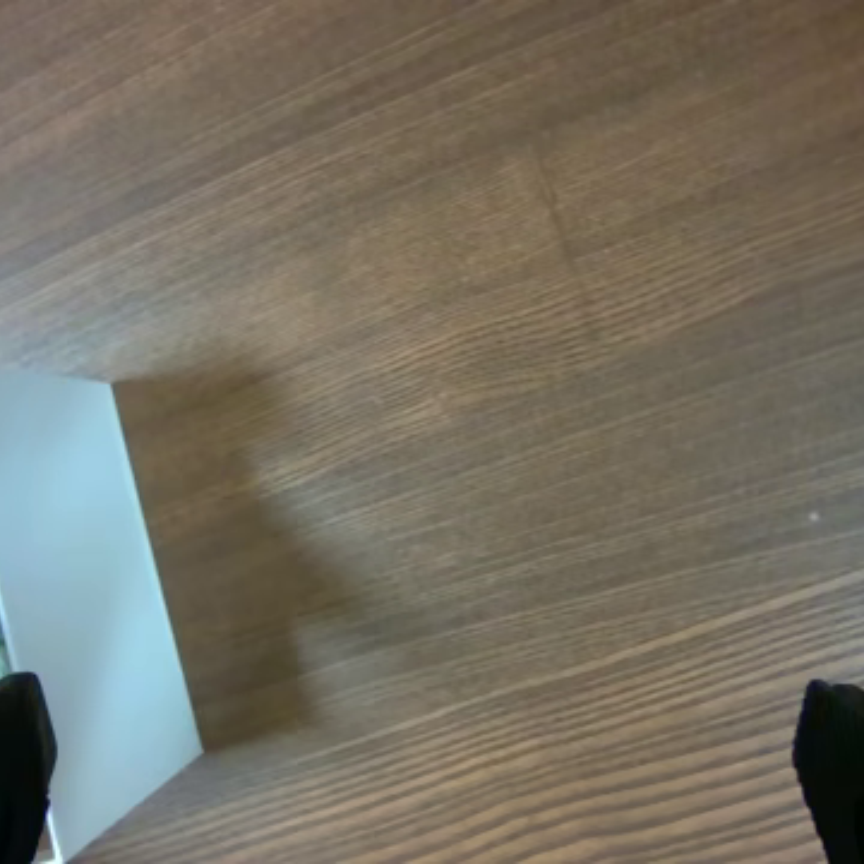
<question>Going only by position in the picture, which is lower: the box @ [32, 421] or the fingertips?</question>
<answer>The fingertips</answer>
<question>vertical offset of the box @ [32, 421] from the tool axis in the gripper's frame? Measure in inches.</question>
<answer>Down by 2 in</answer>
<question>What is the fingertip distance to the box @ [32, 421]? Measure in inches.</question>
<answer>Roughly 11 in</answer>
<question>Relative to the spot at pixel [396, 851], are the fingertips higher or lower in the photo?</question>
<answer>Higher</answer>
